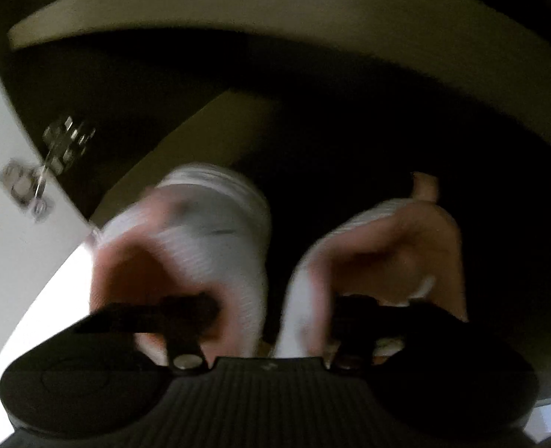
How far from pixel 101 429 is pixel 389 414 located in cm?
5.4

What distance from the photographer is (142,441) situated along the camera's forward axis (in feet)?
0.107

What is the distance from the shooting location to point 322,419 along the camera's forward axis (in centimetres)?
4.2

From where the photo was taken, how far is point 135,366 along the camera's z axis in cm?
5.3

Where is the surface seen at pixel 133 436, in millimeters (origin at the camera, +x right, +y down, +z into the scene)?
(-25, 37, 33)

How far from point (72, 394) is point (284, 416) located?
0.145ft

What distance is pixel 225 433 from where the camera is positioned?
0.038 metres

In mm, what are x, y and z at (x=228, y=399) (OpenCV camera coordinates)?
(-9, 35, 47)

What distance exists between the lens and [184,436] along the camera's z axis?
0.036 meters

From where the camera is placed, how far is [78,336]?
0.189ft

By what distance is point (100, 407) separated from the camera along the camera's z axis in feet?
0.123

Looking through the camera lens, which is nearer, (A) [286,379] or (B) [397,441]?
(B) [397,441]

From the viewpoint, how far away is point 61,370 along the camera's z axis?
4.4 centimetres

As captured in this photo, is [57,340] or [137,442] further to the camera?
[57,340]

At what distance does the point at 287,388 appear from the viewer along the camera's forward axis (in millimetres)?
51

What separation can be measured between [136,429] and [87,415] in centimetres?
1.1

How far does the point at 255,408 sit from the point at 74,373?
4.2cm

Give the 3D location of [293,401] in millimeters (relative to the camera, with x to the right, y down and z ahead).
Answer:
(4, 35, 47)
